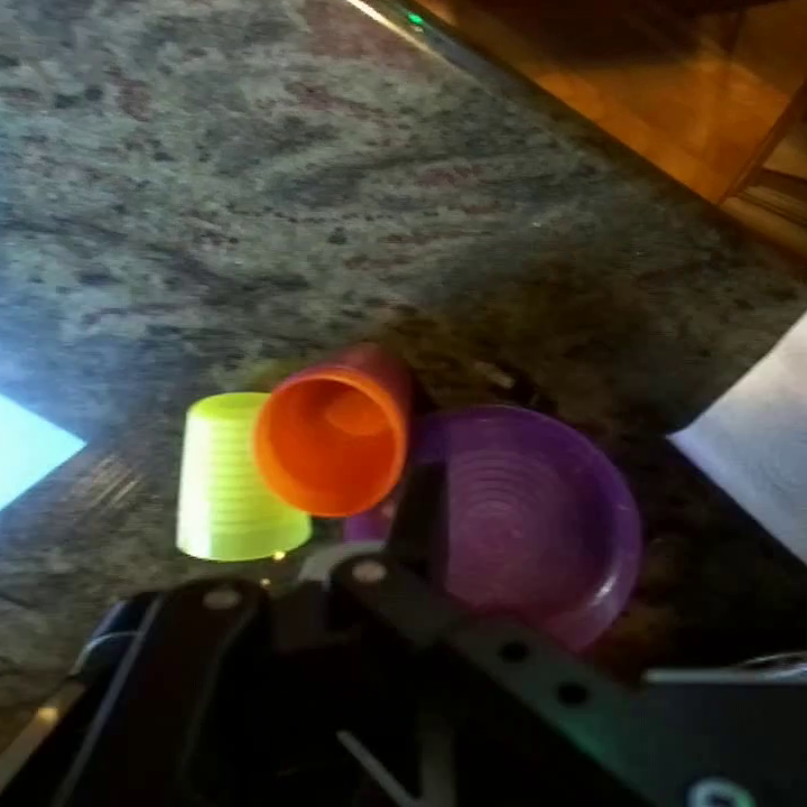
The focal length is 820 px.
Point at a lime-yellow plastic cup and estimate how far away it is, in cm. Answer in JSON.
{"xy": [238, 525], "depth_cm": 47.1}
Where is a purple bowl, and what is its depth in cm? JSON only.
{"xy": [546, 530], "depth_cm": 52.9}
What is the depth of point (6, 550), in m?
0.563
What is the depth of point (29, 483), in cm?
54.5
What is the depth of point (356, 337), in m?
0.501
